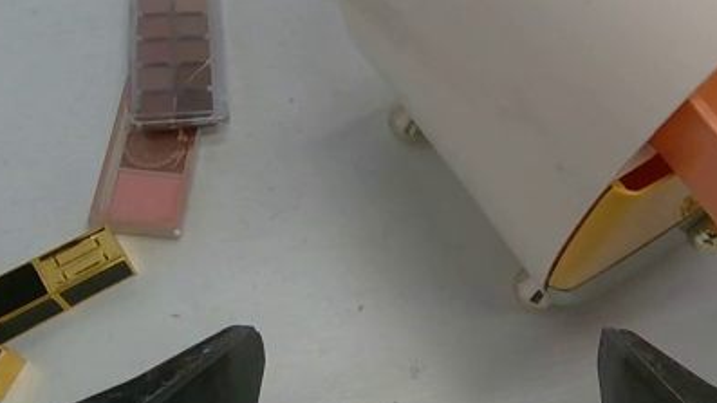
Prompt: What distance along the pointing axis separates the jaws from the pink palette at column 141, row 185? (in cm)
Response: ~19.2 cm

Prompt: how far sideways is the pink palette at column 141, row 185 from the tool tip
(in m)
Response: 0.164 m left

